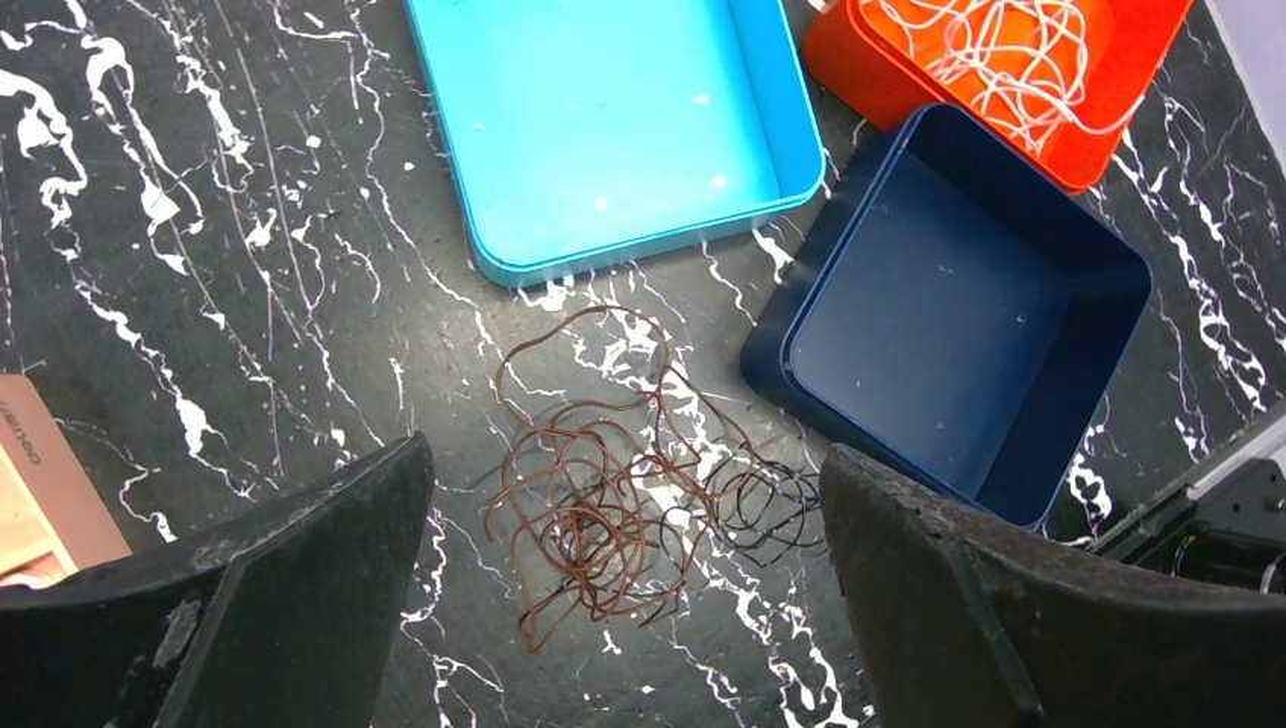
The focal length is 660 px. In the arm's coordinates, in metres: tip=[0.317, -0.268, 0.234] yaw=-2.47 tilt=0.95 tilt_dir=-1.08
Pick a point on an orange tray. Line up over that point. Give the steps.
Orange tray: at (859, 64)
Where the gripper would land: (531, 421)
Offset right in the image: about 0.180 m
Offset up in the image: about 0.202 m
Image right, in the arm's axes = (cos(yaw), sin(yaw)) = (cos(-2.47), sin(-2.47)) = (-0.783, -0.622)
Image up, in the arm's axes = (-sin(yaw), cos(yaw)) = (0.622, -0.783)
Move = offset right * image right + offset up * image up = 0.180 * (-0.783, -0.622) + 0.202 * (0.622, -0.783) = (-0.015, -0.270) m
Goal = tip + move = (0.317, -0.268) + (-0.015, -0.270) = (0.302, -0.538) m
Distance to move = sqrt((-0.015)^2 + (-0.270)^2) = 0.270 m
Already lined up (within 0.02 m)? 0.270 >= 0.02, so no
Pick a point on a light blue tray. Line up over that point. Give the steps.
Light blue tray: at (627, 112)
Where the gripper would land: (531, 421)
Offset right in the image: about 0.052 m
Offset up in the image: about 0.175 m
Image right, in the arm's axes = (cos(yaw), sin(yaw)) = (cos(-2.47), sin(-2.47)) = (-0.783, -0.622)
Image up, in the arm's axes = (-sin(yaw), cos(yaw)) = (0.622, -0.783)
Move = offset right * image right + offset up * image up = 0.052 * (-0.783, -0.622) + 0.175 * (0.622, -0.783) = (0.068, -0.169) m
Goal = tip + move = (0.317, -0.268) + (0.068, -0.169) = (0.385, -0.437) m
Distance to move = sqrt(0.068^2 + (-0.169)^2) = 0.182 m
Already lined up (within 0.02 m)? 0.182 >= 0.02, so no
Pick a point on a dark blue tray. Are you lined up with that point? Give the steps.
Dark blue tray: at (934, 345)
Where the gripper would land: (531, 421)
Offset right in the image: about 0.251 m
Offset up in the image: about 0.046 m
Image right, in the arm's axes = (cos(yaw), sin(yaw)) = (cos(-2.47), sin(-2.47)) = (-0.783, -0.622)
Image up, in the arm's axes = (-sin(yaw), cos(yaw)) = (0.622, -0.783)
Move = offset right * image right + offset up * image up = 0.251 * (-0.783, -0.622) + 0.046 * (0.622, -0.783) = (-0.168, -0.192) m
Goal = tip + move = (0.317, -0.268) + (-0.168, -0.192) = (0.149, -0.460) m
Distance to move = sqrt((-0.168)^2 + (-0.192)^2) = 0.255 m
Lined up (within 0.02 m)? 0.255 >= 0.02, so no
